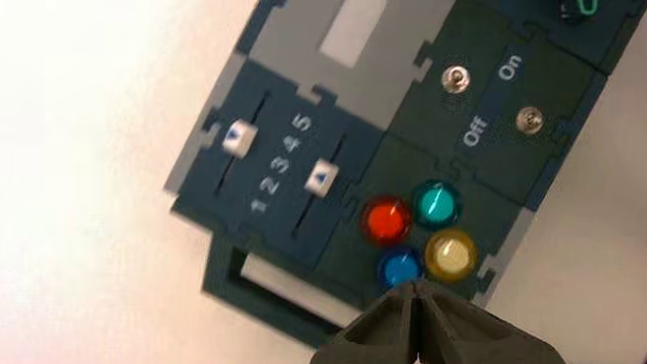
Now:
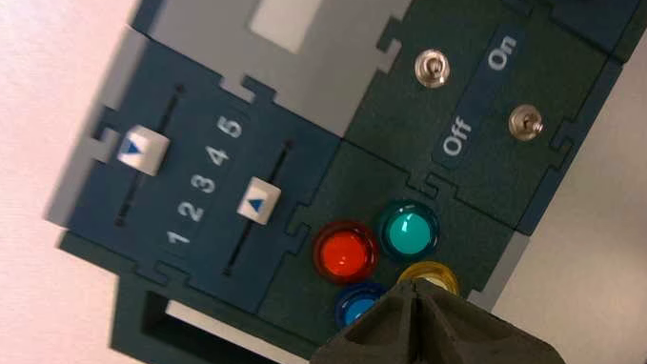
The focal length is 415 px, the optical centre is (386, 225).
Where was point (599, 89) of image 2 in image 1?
[589, 94]
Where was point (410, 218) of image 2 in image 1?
[437, 194]
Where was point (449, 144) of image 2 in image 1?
[468, 137]
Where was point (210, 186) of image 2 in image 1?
[283, 167]
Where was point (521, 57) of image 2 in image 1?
[525, 70]
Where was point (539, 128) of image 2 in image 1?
[540, 124]
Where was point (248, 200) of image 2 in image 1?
[314, 175]
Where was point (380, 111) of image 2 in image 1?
[415, 111]
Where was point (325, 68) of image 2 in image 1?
[374, 79]
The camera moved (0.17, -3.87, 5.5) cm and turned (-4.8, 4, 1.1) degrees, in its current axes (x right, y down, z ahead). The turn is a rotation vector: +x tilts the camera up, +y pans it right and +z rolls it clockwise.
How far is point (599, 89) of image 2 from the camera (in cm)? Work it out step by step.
In image 1: (589, 94)
Lens distortion: small
With the camera's turn undone = (589, 94) rotated by (4.8, -4, -1.1) degrees = (557, 56)
Parallax in x = 557 - 599 = -42 px
Pixels from centre = 557 - 386 = 171 px
Depth = (focal length · move right - pixels from centre · move ahead) / parallax = (415 · 0.17 - 171 · 5.5) / (-42) = (70.55 - 940.5) / (-42) = -869.95 / (-42) = 20.7 cm
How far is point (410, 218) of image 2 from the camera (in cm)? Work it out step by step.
In image 1: (437, 194)
Lens distortion: small
With the camera's turn undone = (437, 194) rotated by (4.8, -4, -1.1) degrees = (407, 158)
Parallax in y = 158 - 218 = -60 px
Pixels from centre = 158 - 225 = -67 px
Depth = (focal length · move down - pixels from centre · move ahead) / parallax = (415 · (-3.87) - (-67) · 5.5) / (-60) = (-1606.05 - (-368.5)) / (-60) = -1237.55 / (-60) = 20.6 cm
